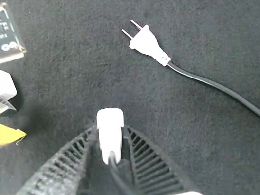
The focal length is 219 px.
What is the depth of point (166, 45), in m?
0.207
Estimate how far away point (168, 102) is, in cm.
20.0
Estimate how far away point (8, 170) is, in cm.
22.6
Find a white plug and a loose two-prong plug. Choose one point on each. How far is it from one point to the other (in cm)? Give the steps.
White plug: at (109, 127), depth ≈ 12.7 cm
Loose two-prong plug: at (147, 41), depth ≈ 20.6 cm
Difference in the image plane ≈ 7.8 cm
Depth difference = 20.6 − 12.7 = 7.9 cm
Total distance = √(difference in the image plane² + depth difference²) = √(7.8² + 7.9²) = 11.1 cm
